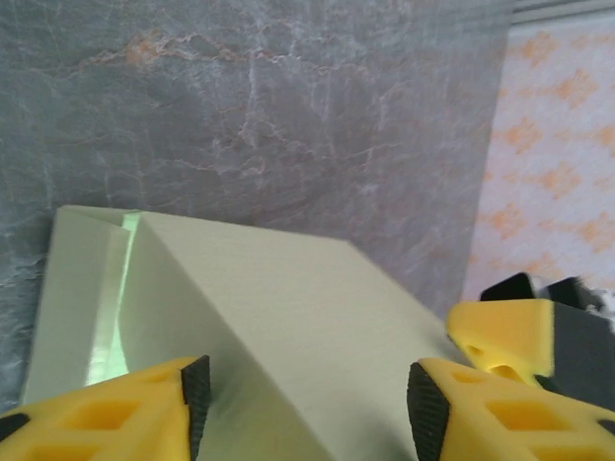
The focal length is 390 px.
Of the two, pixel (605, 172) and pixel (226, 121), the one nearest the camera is pixel (226, 121).
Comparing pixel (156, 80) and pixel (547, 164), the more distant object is pixel (547, 164).
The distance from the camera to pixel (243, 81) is 20 cm.
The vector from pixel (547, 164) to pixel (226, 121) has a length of 58 cm.
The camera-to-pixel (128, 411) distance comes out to 7 cm.
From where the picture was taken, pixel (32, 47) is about 13 cm away.
